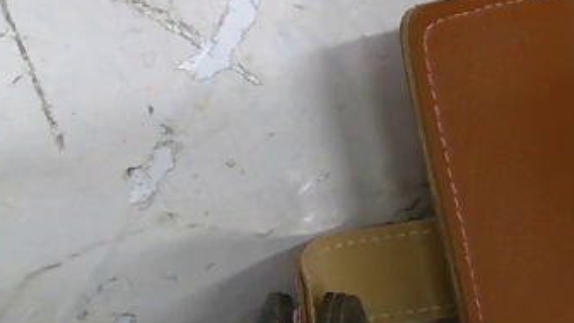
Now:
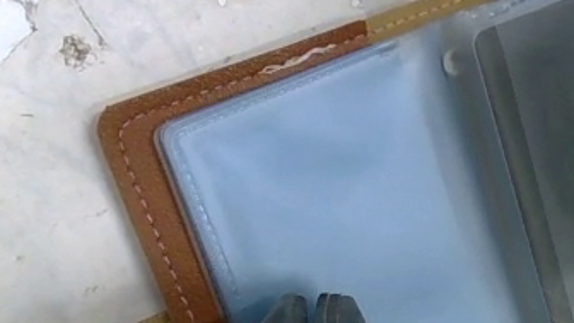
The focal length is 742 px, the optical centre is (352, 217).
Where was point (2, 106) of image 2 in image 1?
out of view
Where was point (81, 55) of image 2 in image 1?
out of view
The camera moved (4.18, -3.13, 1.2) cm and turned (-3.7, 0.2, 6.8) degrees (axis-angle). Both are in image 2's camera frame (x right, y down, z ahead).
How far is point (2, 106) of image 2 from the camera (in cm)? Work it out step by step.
Match in image 1: out of view, so can't triangulate
Depth by eye ≈ 13.0 cm
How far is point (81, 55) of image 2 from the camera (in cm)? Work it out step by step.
Match in image 1: out of view, so can't triangulate
Depth by eye ≈ 13.5 cm
